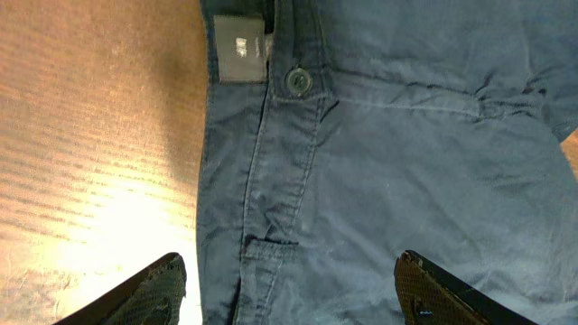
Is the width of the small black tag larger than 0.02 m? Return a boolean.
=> True
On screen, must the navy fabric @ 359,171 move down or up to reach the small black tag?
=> Up.
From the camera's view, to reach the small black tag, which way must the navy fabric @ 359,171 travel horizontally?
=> Left.
